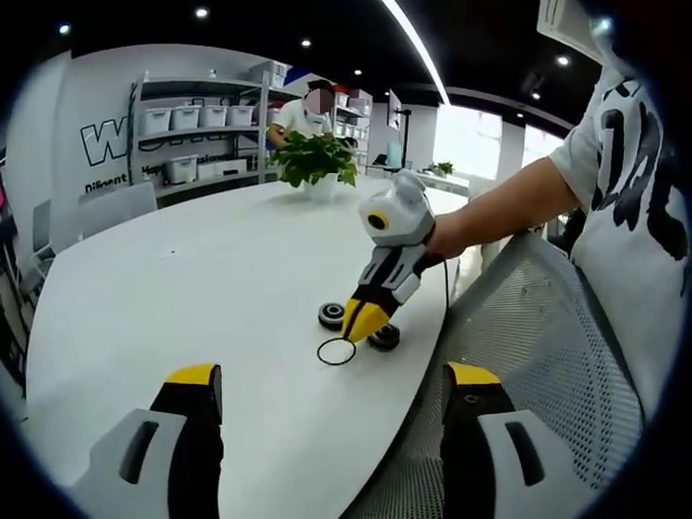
Operator: Find a potted plant. Give the pixel, then the depth in cm.
Robot: 315,161, 85.2 cm
Operator: Which is further off, the spot at 471,287 or the spot at 376,143? Tell me briefly.
Robot: The spot at 376,143, it's more distant.
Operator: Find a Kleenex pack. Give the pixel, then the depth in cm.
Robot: I can't answer that: there isn't a Kleenex pack in the photo.
Operator: Give me the depth of the spot at 289,350. Tell me briefly.
Robot: Depth: 26.8 cm.
